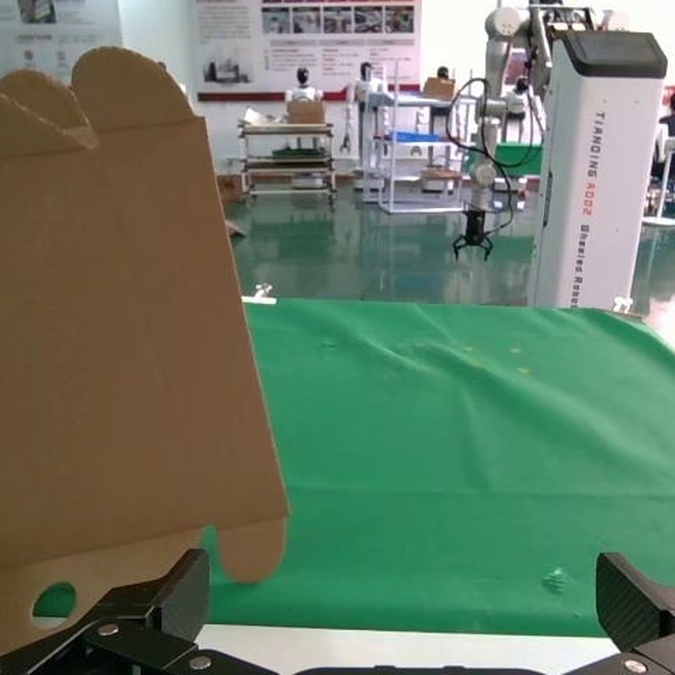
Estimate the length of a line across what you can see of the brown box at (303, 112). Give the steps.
Actual size ≈ 34.4 cm
Edge pixels: (288, 112), (325, 112)
Size in pixels = 325 - 288 = 37 px
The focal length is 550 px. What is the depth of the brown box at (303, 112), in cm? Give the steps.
Depth = focal length · actual size / size in pixels = 550 · 34.4 / 37 = 511.4 cm
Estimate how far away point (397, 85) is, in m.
5.22
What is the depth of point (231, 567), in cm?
32.9
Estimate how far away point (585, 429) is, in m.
0.53
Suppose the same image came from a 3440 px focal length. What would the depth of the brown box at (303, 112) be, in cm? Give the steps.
Depth = focal length · actual size / size in pixels = 3440 · 34.4 / 37 = 3198.3 cm
